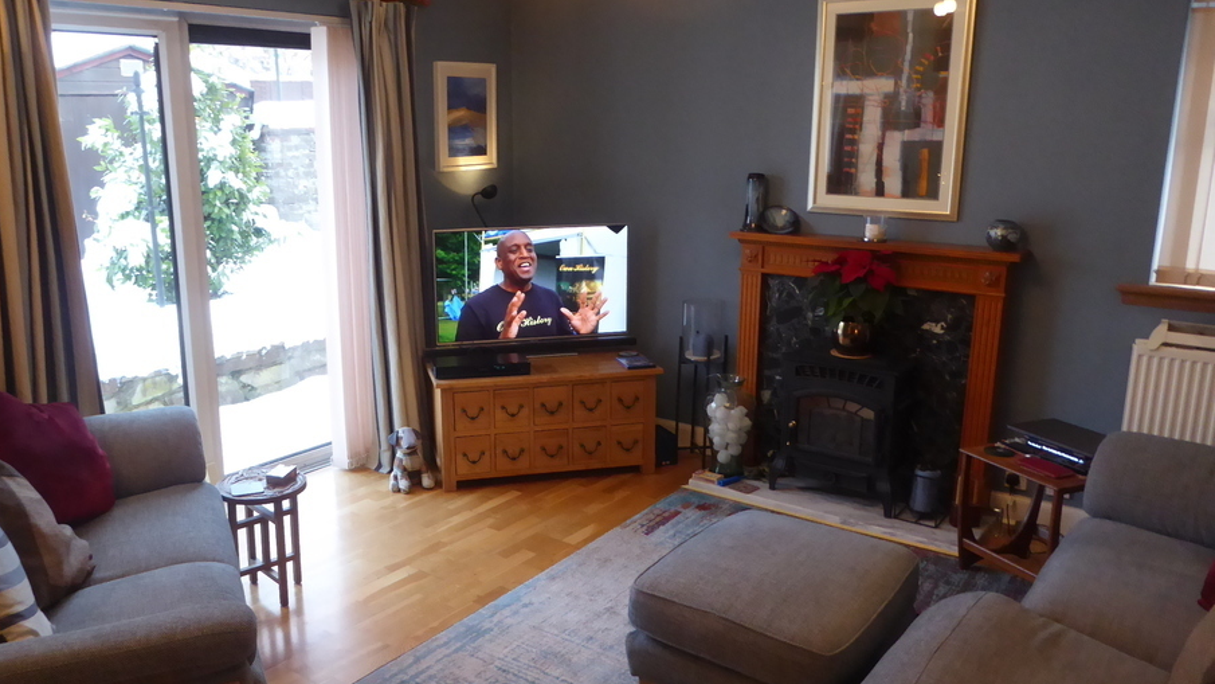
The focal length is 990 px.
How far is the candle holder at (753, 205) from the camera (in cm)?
451.6
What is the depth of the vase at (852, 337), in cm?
422.6
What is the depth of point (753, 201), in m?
4.47
